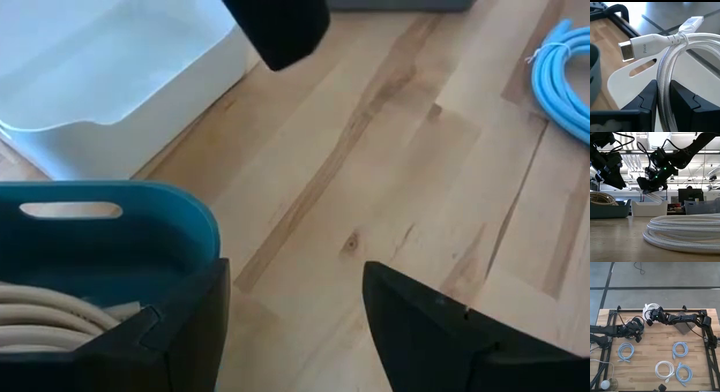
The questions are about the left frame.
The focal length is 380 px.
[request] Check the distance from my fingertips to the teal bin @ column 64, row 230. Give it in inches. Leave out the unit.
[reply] 5.6
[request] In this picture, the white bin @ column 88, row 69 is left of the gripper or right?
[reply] left
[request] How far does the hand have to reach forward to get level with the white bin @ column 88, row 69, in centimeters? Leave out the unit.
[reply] 22.6
